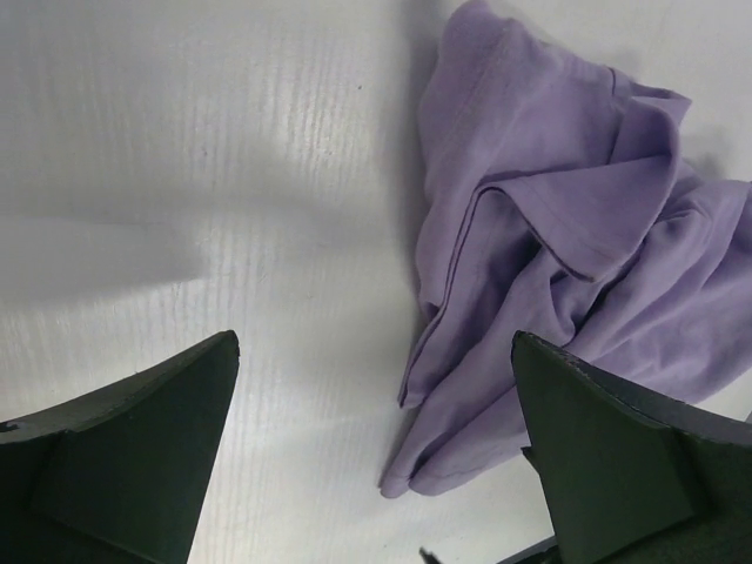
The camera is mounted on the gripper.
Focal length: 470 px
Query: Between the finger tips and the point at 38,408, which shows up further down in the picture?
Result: the point at 38,408
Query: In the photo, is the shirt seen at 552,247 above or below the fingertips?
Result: above
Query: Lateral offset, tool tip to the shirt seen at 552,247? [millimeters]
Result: right: 71 millimeters
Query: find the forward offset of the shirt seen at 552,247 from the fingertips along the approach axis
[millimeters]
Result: 46 millimeters
